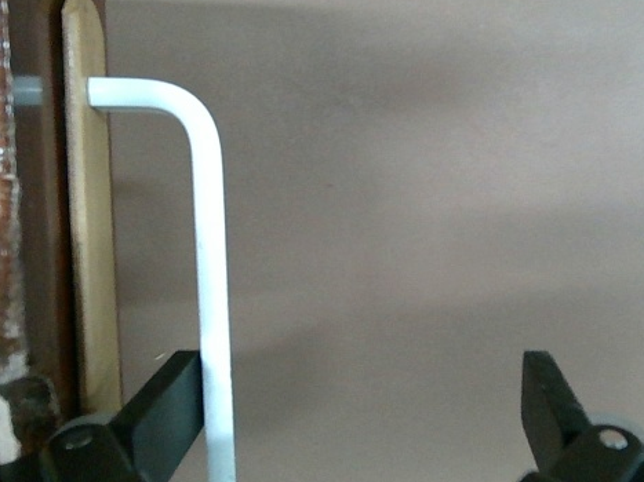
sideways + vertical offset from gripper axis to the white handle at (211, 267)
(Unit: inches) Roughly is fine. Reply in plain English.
The offset is 1 in to the left and 2 in up.
